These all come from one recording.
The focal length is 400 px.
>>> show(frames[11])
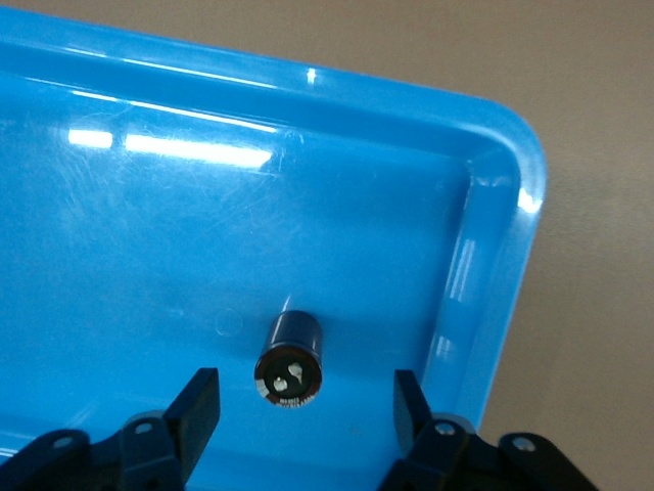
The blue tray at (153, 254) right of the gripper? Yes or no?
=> no
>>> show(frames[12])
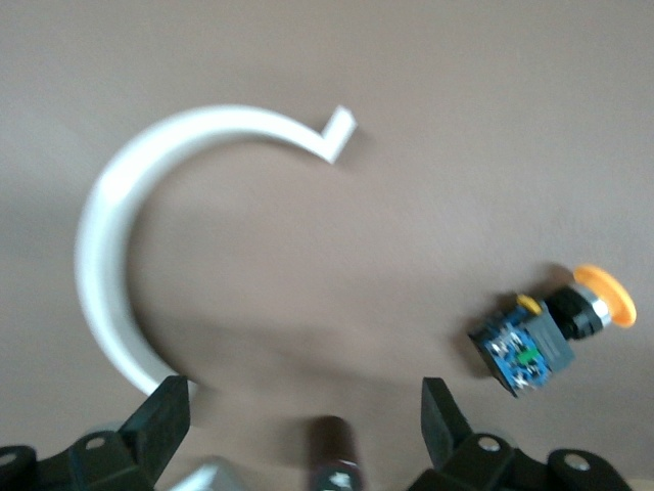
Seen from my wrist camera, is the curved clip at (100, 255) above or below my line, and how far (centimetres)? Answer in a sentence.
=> The curved clip at (100, 255) is 5.6 cm up.
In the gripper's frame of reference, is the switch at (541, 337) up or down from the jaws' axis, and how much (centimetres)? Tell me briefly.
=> Just 1.3 cm up.
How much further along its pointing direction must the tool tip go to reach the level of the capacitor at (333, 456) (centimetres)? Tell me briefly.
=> Something like 2.3 cm.
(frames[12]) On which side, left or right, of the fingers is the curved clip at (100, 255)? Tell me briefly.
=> Left, as far as I can tell.
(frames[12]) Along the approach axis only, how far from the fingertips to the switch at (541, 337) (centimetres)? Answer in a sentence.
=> The switch at (541, 337) is 4.1 cm ahead.
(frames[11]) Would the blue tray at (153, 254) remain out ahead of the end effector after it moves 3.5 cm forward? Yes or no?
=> yes
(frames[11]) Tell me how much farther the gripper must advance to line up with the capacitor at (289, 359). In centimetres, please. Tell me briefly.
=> Roughly 0.9 cm ahead of the tips.
